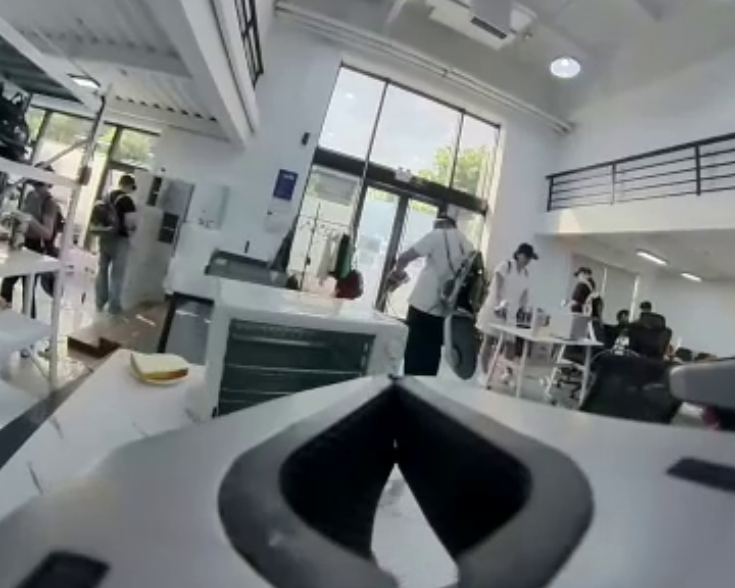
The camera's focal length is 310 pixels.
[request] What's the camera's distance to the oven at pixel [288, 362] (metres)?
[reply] Seen from the camera, the oven at pixel [288, 362] lies at a depth of 0.67 m.
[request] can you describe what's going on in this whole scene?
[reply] it's a bright, white indoor workspace with tall windows and upper levels with railings. several people are standing around, some wearing backpacks, with tables and office chairs off to the right. up close there's a countertop with a toaster oven and some bread, seen past the gripper.
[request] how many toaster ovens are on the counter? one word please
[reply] one
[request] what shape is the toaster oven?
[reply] it's a rectangular box.
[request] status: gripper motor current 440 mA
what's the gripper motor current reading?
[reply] it's 440 mA
